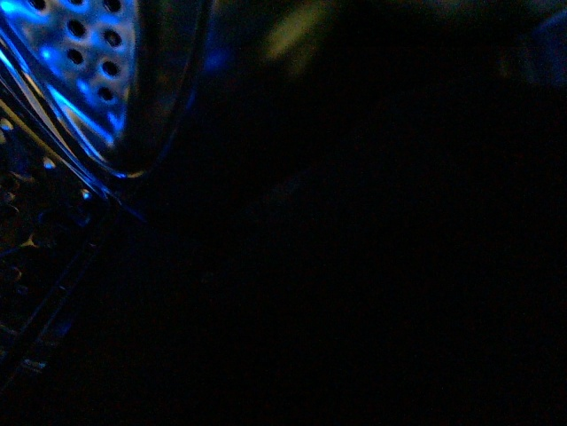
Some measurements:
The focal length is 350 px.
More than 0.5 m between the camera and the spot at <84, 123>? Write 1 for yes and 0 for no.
0
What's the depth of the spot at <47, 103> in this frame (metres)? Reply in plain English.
It's about 0.217 m away.
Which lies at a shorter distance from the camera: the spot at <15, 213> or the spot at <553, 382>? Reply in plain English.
That's the spot at <553, 382>.
